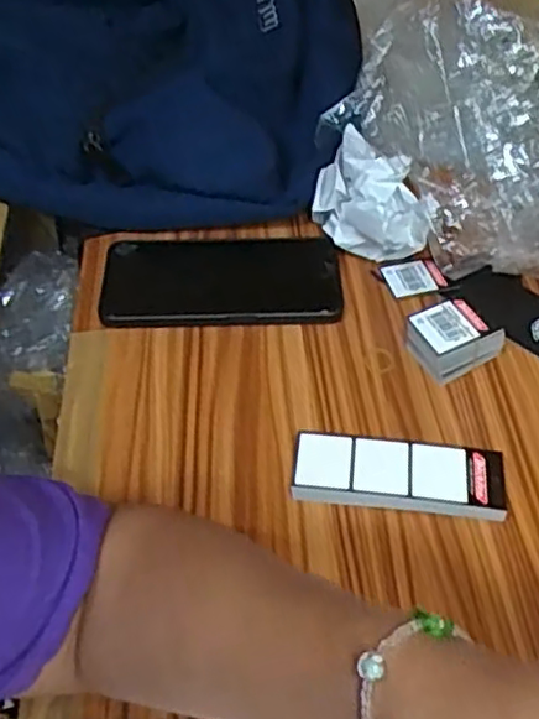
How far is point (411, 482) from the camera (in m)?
0.44
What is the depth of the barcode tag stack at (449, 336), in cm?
50.9
